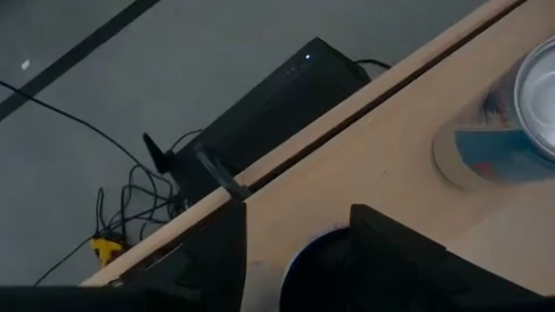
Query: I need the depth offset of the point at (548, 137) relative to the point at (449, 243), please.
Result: That's about -12.1 centimetres.
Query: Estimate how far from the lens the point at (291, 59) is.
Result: That's 79.6 centimetres.
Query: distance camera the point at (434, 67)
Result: 26.9 centimetres, roughly.
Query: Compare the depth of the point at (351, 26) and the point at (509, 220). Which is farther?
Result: That would be the point at (351, 26).
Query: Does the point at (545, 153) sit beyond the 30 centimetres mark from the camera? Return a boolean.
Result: False
